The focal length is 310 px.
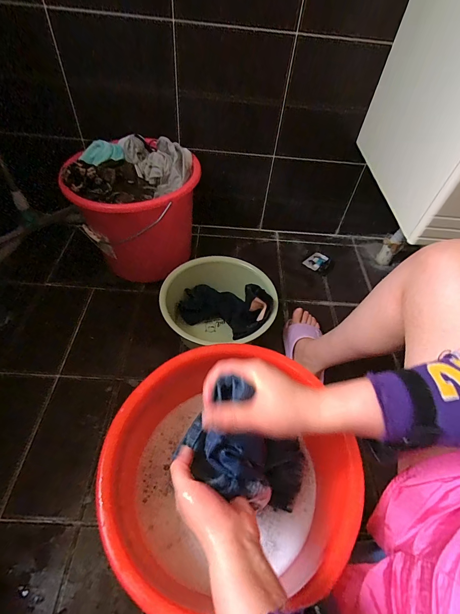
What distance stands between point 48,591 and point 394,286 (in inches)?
31.05

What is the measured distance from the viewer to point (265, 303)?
2.601 feet

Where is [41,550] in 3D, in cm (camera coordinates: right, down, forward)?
(-34.4, 44.3, 56.4)

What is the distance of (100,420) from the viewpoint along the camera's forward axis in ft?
2.352

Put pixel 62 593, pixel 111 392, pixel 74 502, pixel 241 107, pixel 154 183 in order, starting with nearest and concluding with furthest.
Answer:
pixel 62 593
pixel 74 502
pixel 111 392
pixel 154 183
pixel 241 107

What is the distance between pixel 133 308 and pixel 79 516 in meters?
0.548

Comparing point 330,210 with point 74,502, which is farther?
point 330,210

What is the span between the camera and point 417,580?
12.06 inches

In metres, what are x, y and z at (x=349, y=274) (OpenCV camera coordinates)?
(0.425, -0.116, 1.106)

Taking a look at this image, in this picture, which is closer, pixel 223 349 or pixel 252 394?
pixel 252 394

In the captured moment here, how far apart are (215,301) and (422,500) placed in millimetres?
662

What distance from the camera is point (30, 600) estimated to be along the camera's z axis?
1.711 feet

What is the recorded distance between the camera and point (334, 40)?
754 millimetres

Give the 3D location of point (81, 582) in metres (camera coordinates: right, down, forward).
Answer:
(-0.261, 0.483, 0.544)

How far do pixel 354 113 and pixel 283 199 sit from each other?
0.353 metres

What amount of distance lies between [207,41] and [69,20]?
361 millimetres

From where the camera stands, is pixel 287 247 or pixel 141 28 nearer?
pixel 141 28

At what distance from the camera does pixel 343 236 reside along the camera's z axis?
121.3cm

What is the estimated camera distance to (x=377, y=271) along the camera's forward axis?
3.712 ft

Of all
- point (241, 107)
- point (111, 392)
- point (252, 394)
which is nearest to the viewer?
point (252, 394)

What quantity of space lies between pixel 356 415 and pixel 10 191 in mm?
1154

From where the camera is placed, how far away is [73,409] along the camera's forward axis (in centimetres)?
71.9

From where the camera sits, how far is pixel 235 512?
0.994ft
